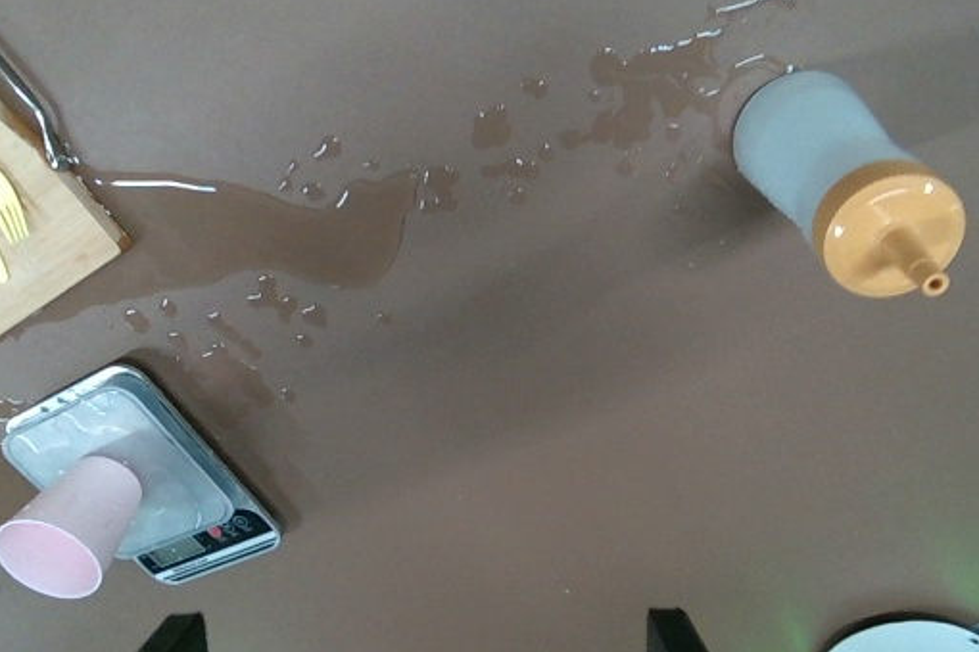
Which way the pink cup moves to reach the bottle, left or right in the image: right.
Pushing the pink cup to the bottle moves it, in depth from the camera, closer
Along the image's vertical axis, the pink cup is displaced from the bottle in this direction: down.
